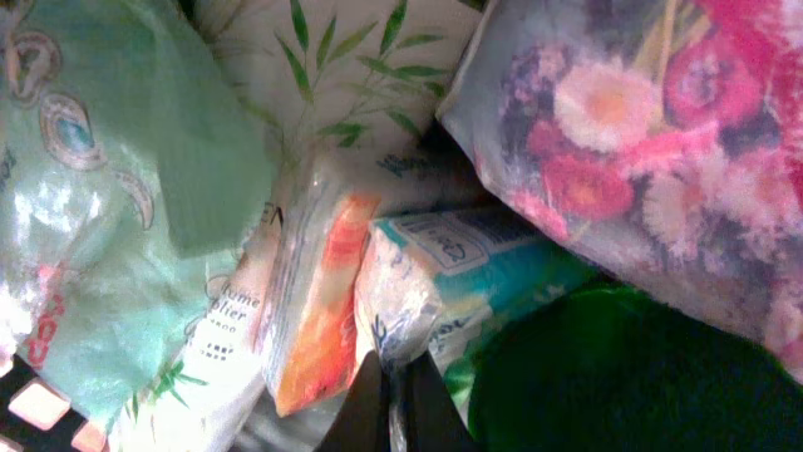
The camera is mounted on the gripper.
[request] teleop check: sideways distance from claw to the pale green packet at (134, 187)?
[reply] 0.048 m to the left.
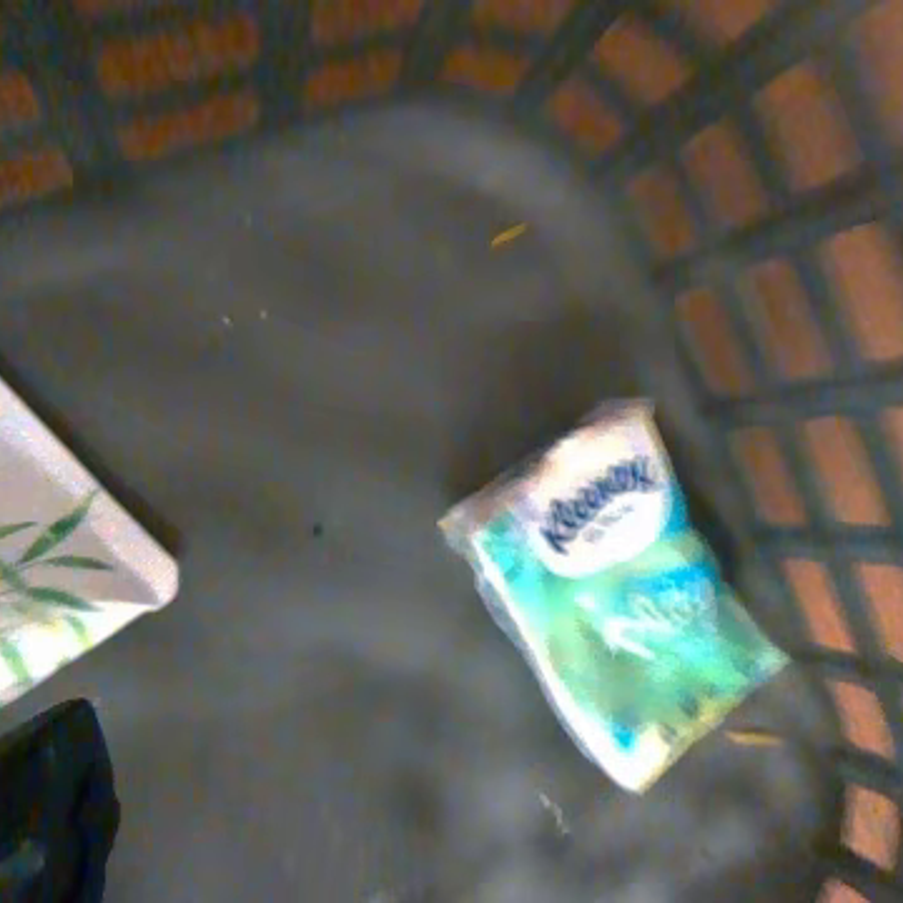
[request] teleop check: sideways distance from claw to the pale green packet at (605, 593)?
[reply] 0.020 m to the right.
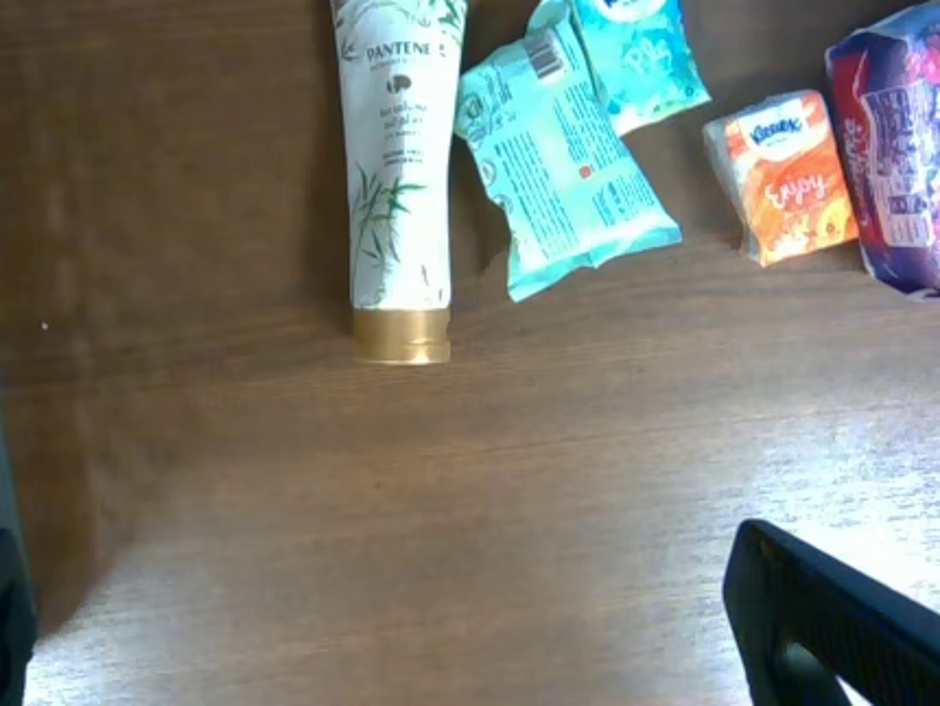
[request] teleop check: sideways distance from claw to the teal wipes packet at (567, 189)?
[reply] 0.086 m to the right.
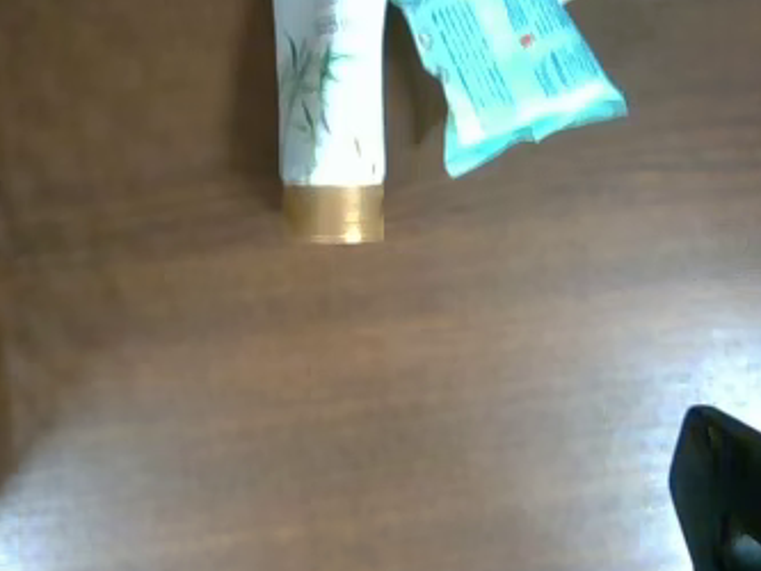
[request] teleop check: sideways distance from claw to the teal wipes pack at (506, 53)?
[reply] 0.085 m to the right.
